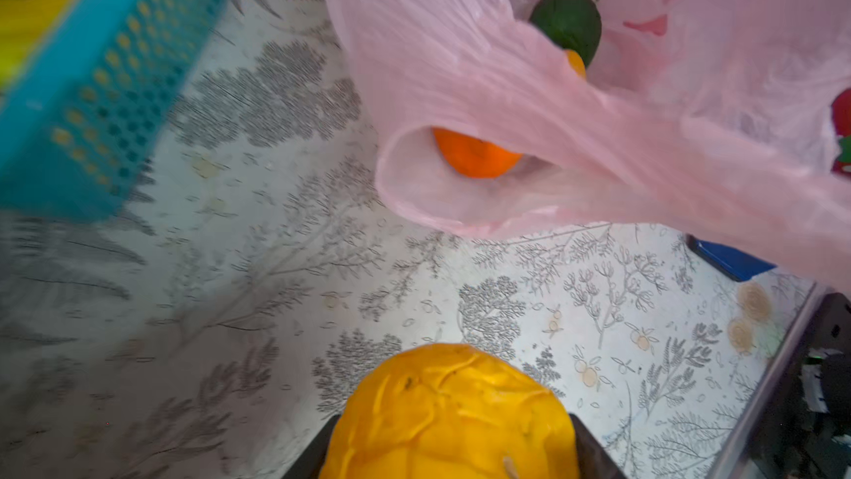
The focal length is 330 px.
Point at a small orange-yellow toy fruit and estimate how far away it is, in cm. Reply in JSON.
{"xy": [453, 442], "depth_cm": 5.9}
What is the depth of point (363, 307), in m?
0.222
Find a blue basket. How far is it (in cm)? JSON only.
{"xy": [81, 115], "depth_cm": 14.2}
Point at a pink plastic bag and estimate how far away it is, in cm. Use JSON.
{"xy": [749, 23], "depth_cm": 19.0}
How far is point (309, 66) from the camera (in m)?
0.265
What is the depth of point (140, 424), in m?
0.177
